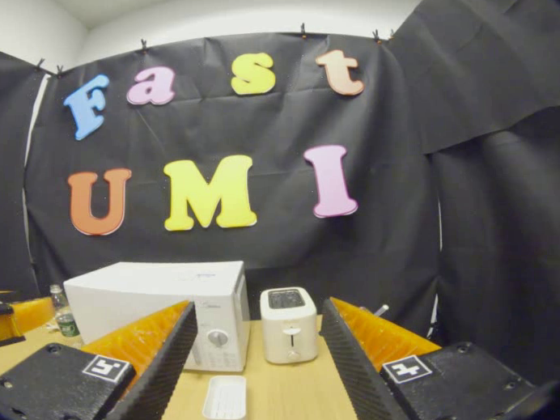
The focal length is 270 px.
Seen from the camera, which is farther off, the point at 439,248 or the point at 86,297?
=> the point at 439,248
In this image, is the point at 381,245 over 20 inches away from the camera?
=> yes
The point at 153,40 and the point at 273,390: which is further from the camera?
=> the point at 153,40
